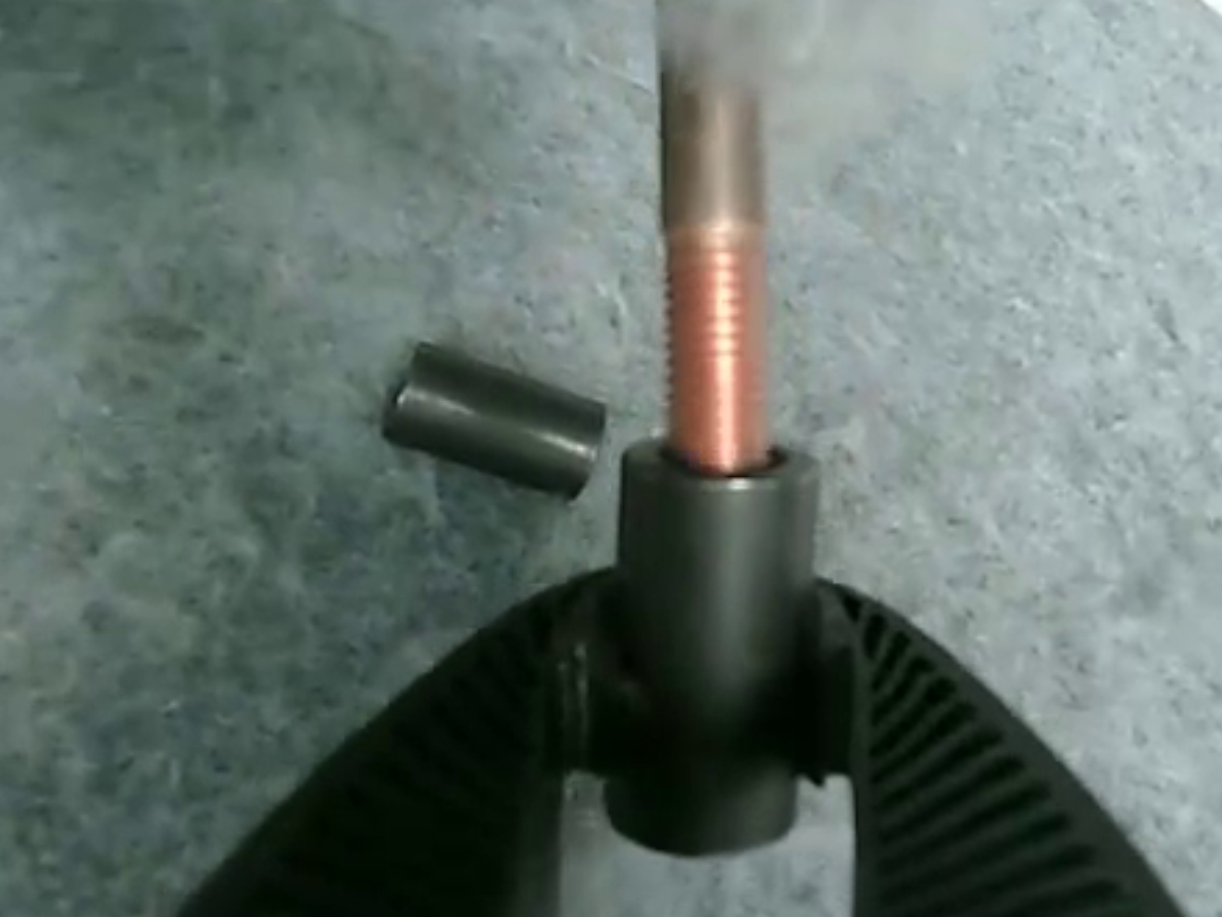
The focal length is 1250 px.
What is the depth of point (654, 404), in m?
0.235
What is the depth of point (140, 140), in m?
0.219
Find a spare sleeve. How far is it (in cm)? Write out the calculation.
Location: (498, 418)
Edges: (395, 386), (598, 454)
Size in the image = √((598 − 395)² + (454 − 386)²) = 214 px
True size ≈ 3.4 cm
Distance from the camera = focal length × true size / size in the image = 1250 × 3.4 / 214 = 19.9 cm
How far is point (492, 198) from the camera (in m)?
0.248
